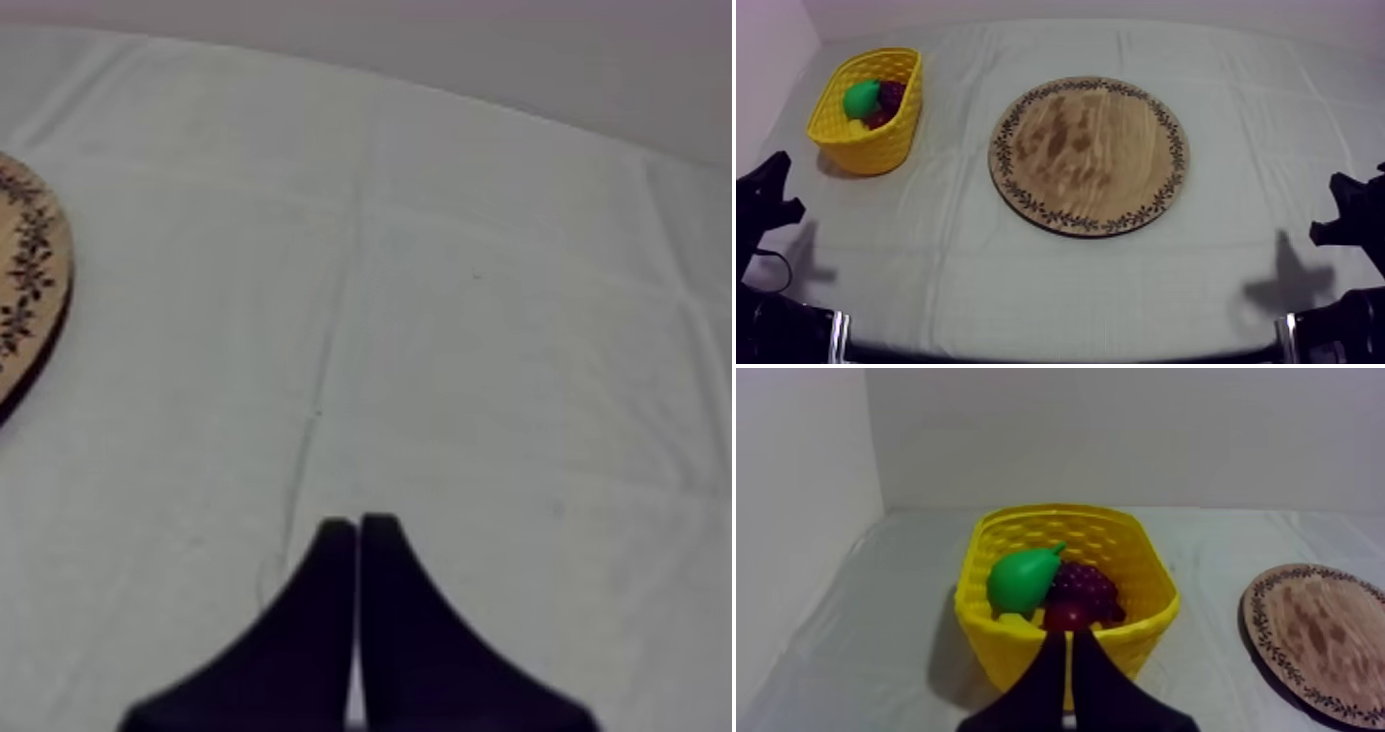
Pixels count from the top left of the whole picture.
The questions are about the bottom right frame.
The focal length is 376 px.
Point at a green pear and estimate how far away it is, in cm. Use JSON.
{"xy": [1020, 579], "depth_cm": 37.4}
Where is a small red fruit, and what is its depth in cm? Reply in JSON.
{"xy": [1069, 614], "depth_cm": 37.8}
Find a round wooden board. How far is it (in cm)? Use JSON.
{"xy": [1316, 639], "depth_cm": 35.2}
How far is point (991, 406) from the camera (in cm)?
59.9
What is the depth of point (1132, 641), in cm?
26.6
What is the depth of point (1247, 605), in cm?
40.9
